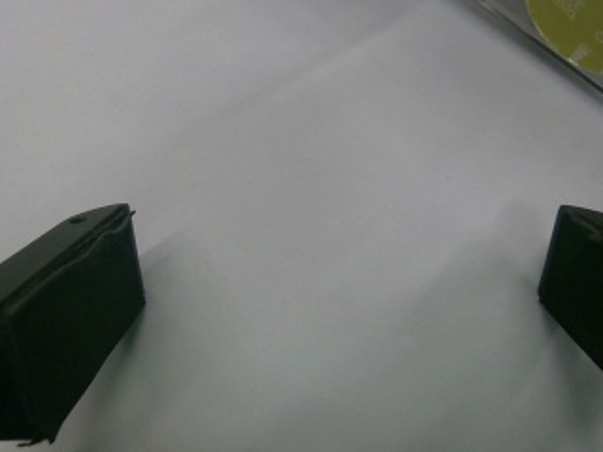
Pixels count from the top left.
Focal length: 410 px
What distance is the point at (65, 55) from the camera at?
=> 5 in.
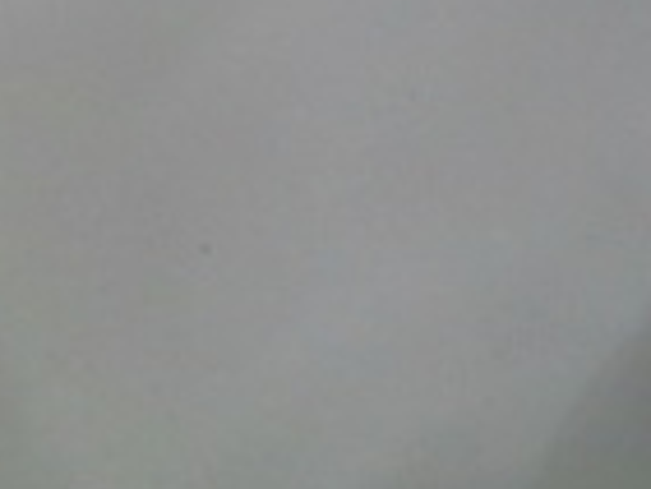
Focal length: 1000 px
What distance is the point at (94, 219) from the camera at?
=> 4 in.
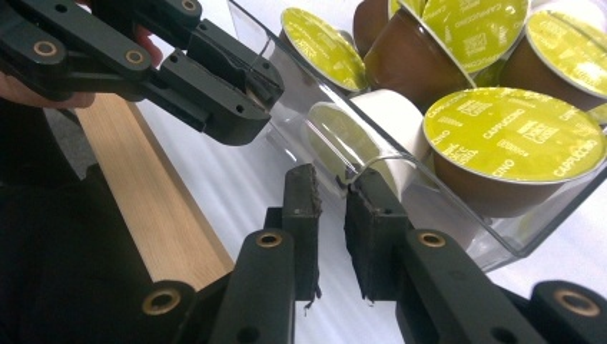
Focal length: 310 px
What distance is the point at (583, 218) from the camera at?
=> 7 in.
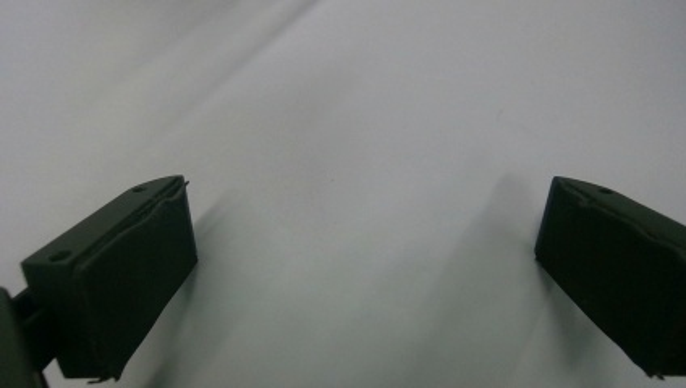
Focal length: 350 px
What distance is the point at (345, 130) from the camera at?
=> 4 in.
